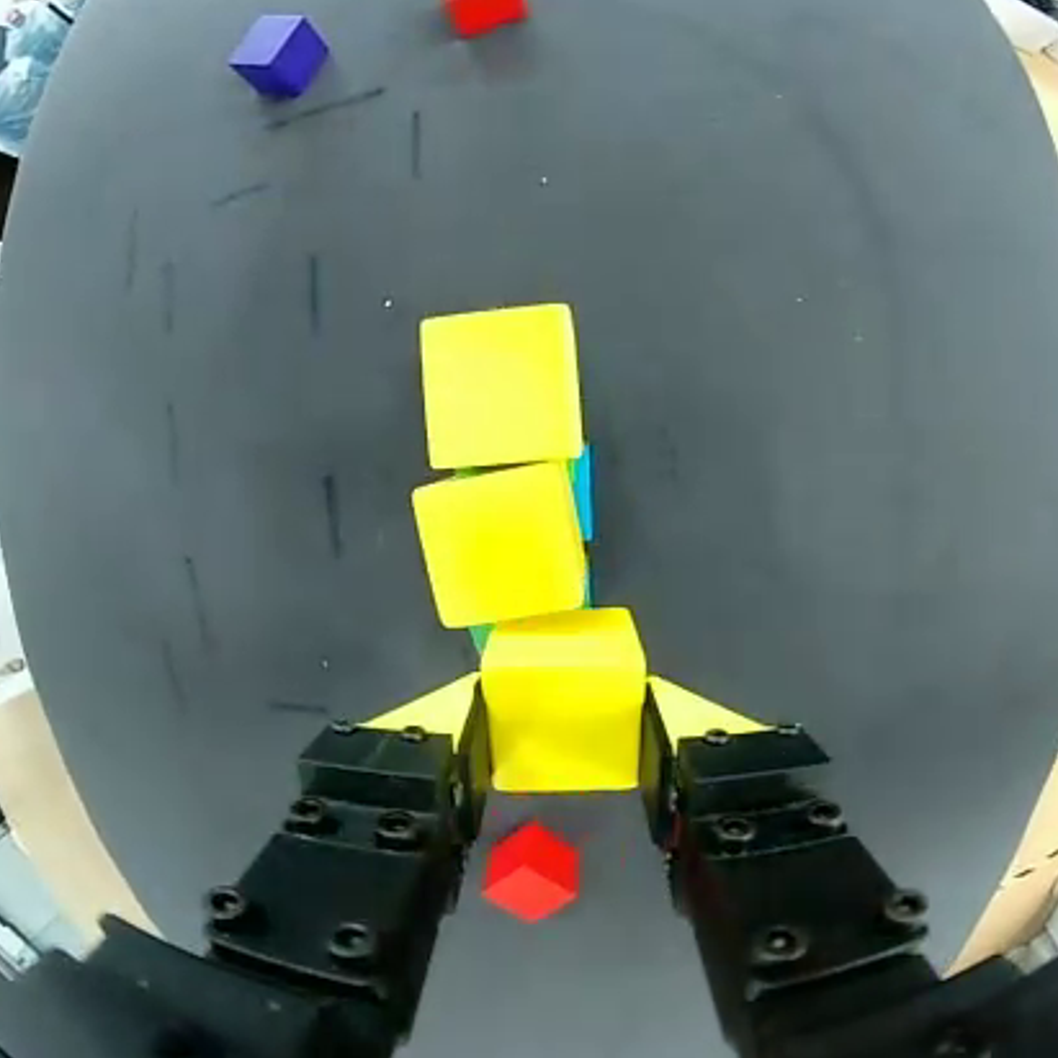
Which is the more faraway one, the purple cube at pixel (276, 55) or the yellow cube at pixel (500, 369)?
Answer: the purple cube
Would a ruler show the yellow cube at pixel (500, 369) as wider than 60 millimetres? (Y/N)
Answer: N
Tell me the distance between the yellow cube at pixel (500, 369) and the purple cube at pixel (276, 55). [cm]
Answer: ~20.1 centimetres
